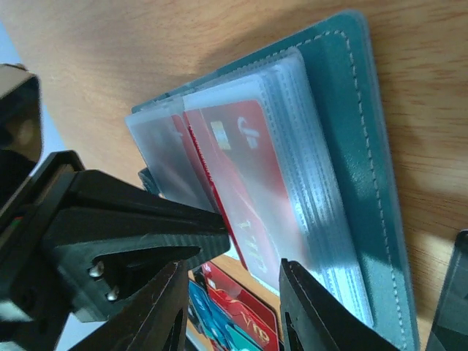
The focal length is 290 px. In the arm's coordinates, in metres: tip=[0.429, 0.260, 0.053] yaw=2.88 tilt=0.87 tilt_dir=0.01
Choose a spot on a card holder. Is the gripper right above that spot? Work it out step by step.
Card holder: pixel (335, 49)
Where the gripper would land: (276, 242)
Offset right in the picture ≈ 0.001 m
Offset up in the picture ≈ 0.066 m
Picture right, in the arm's axes = (cos(yaw), sin(yaw)) = (cos(2.88), sin(2.88)) = (-0.966, 0.259)
Picture up, in the arm's axes = (-sin(yaw), cos(yaw)) = (-0.259, -0.966)
Move = offset right · picture right + offset up · picture up = 0.001 · (-0.966, 0.259) + 0.066 · (-0.259, -0.966) = (-0.018, -0.063) m
New position = tip + move = (0.429, 0.260) + (-0.018, -0.063) = (0.411, 0.197) m
Distance to move = √((-0.018)² + (-0.063)²) = 0.066 m
Lined up (within 0.02 m)? 0.066 ≥ 0.02, so no
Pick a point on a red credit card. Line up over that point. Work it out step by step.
Red credit card: pixel (256, 318)
Where the gripper would land: (276, 242)
Offset right in the picture ≈ -0.022 m
Offset up in the picture ≈ -0.120 m
Picture right, in the arm's axes = (cos(yaw), sin(yaw)) = (cos(2.88), sin(2.88)) = (-0.966, 0.259)
Picture up, in the arm's axes = (-sin(yaw), cos(yaw)) = (-0.259, -0.966)
Move = offset right · picture right + offset up · picture up = -0.022 · (-0.966, 0.259) + (-0.120) · (-0.259, -0.966) = (0.052, 0.110) m
New position = tip + move = (0.429, 0.260) + (0.052, 0.110) = (0.481, 0.370) m
Distance to move = √(0.052² + 0.110²) = 0.122 m
Lined up before the move (within 0.02 m)? 0.122 ≥ 0.02, so no
